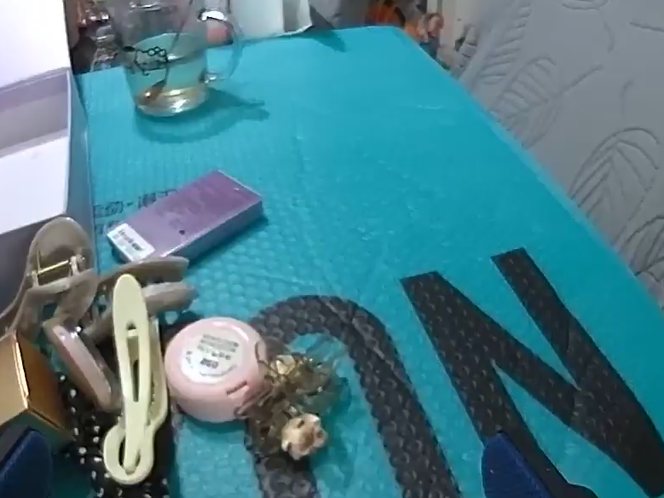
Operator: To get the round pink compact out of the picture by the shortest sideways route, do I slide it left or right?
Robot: left
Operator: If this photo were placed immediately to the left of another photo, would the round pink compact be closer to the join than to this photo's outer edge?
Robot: no
